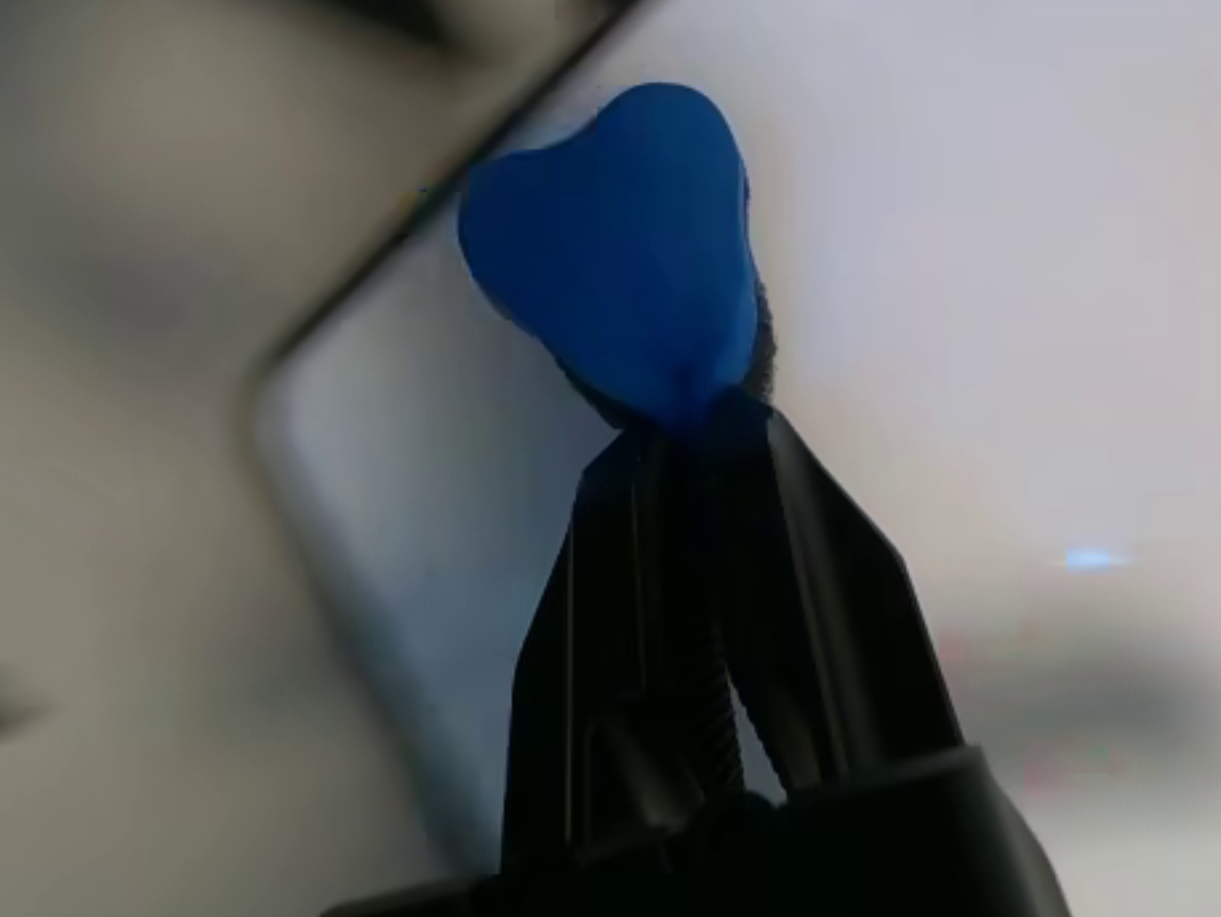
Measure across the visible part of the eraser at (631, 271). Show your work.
True size ≈ 3.1 cm
Edges: (521, 328), (746, 213)
Apparent size = √((746 - 521)² + (328 - 213)²) = 253 px
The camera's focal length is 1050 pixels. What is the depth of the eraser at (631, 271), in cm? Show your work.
Distance = focal length × true size / apparent size = 1050 × 3.1 / 253 = 12.9 cm
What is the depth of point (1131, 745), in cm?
15.8
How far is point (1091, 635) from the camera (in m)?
0.159
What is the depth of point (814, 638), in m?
0.086
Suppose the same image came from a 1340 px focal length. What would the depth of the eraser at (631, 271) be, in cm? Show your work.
Distance = focal length × true size / apparent size = 1340 × 3.1 / 253 = 16.4 cm
